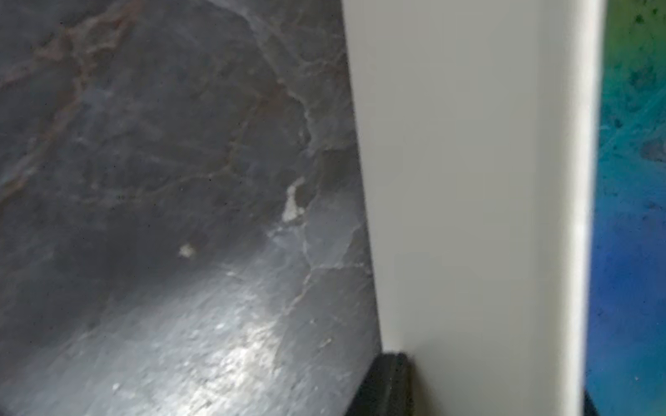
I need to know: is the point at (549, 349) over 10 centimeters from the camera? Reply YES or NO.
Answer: NO
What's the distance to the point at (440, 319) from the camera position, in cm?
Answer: It's about 8.6 centimeters away.
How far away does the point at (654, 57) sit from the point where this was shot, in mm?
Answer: Approximately 112 millimeters.
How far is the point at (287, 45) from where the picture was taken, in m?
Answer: Depth: 0.104 meters.
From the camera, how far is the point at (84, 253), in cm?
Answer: The point at (84, 253) sits about 10.3 centimeters away.
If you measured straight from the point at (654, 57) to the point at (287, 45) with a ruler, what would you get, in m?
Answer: Around 0.080 meters.
